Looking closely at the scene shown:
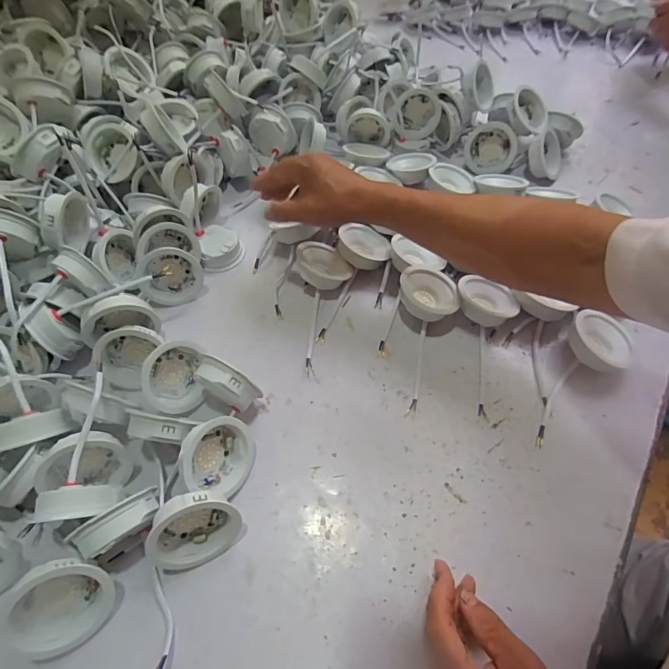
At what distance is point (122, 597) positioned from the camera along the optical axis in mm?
337

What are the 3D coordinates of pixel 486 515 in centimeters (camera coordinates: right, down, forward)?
(13.6, 16.2, 36.4)

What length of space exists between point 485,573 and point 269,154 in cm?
59.4

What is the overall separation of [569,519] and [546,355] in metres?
0.168

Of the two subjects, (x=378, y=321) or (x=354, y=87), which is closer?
(x=378, y=321)

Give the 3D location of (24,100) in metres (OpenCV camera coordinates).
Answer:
(-0.390, -0.294, 0.514)

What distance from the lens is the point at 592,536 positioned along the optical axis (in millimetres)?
352

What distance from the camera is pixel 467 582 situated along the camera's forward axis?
32.2 centimetres

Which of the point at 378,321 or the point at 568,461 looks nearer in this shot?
the point at 568,461

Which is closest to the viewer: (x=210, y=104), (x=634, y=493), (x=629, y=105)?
(x=634, y=493)

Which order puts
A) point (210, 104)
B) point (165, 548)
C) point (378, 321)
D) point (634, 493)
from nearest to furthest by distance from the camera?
point (165, 548)
point (634, 493)
point (378, 321)
point (210, 104)

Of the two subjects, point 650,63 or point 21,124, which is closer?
point 21,124

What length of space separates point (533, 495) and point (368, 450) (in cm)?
15.5

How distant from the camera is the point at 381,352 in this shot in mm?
454

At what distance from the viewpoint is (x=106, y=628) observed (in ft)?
1.066

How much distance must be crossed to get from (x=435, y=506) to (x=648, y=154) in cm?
65.0

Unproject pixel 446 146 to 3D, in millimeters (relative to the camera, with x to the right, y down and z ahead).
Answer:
(175, -294, 639)

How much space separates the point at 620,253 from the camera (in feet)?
0.968

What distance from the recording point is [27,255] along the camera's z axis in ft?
1.463

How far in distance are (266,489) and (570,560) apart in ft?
0.881

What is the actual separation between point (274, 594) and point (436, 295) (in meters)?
0.336

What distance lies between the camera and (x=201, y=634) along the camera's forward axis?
1.058 feet

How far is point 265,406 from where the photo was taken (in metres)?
0.425
